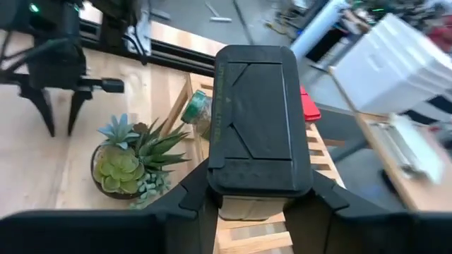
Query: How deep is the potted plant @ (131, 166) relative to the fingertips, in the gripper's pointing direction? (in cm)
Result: 18.3 cm.
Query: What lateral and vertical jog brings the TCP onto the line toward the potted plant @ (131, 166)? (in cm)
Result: Left 14.2 cm, down 10.9 cm.
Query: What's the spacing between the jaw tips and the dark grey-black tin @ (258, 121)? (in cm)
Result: 4.0 cm.
